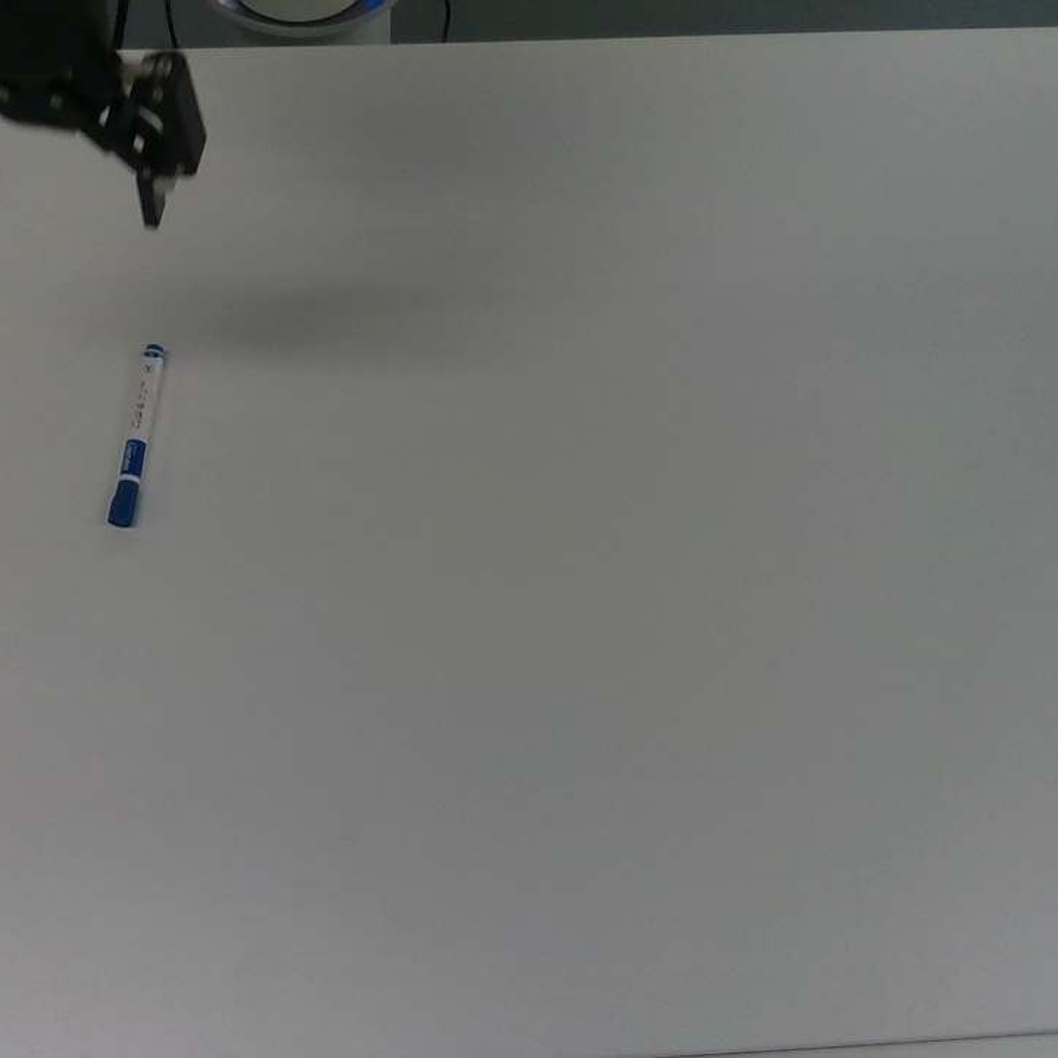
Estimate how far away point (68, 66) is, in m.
0.587
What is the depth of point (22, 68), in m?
0.579
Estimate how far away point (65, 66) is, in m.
0.586
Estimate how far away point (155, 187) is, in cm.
67.8
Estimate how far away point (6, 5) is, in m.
0.549
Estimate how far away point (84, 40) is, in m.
0.584
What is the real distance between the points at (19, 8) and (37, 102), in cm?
8.1
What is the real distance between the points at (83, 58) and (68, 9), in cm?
2.7
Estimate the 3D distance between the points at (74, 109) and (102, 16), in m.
0.048
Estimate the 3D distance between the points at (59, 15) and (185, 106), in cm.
8.4
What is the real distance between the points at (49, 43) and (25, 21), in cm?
1.5
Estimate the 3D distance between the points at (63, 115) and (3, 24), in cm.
6.8
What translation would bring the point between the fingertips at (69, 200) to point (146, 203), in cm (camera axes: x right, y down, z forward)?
4.6, 0.7, -2.2
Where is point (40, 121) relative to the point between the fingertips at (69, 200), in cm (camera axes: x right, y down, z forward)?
0.2, -2.3, -6.4
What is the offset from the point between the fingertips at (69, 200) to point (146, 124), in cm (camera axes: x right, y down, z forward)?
5.0, -2.7, -4.6
